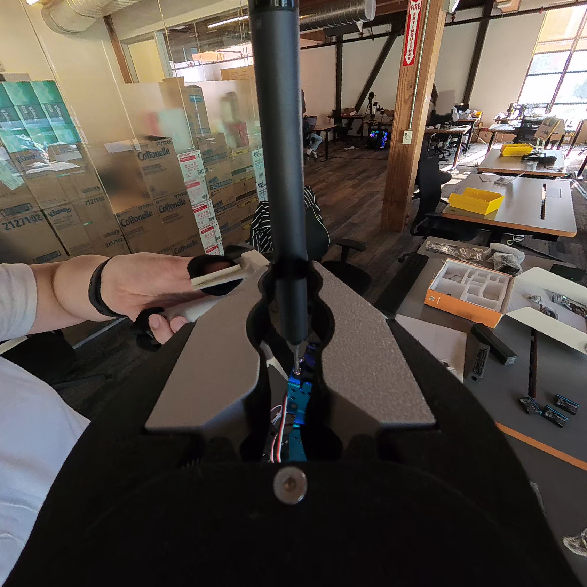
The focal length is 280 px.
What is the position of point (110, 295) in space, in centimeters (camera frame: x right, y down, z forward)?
(-16.9, 0.2, 26.3)

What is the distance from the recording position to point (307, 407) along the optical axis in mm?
210

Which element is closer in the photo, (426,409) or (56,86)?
(426,409)

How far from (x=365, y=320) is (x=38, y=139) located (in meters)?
2.49

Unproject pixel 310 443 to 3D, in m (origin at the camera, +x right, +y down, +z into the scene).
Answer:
(0.014, 0.117, 0.220)

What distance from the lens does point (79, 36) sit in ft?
13.44

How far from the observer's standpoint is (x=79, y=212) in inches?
80.08

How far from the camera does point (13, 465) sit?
328mm

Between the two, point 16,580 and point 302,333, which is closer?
point 16,580

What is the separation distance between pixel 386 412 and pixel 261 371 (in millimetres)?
33

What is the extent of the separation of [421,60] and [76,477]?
3563mm

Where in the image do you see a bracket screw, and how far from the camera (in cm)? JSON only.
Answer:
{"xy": [297, 371], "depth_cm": 21.0}

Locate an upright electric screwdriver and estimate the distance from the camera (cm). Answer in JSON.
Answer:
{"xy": [279, 136], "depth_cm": 10.2}

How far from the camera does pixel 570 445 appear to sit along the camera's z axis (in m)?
0.78

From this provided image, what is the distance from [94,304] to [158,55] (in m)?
5.73

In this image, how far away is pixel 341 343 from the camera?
0.281ft

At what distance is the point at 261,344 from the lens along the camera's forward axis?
24.8 centimetres

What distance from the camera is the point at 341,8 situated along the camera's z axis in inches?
183.16

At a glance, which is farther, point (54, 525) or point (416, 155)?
point (416, 155)
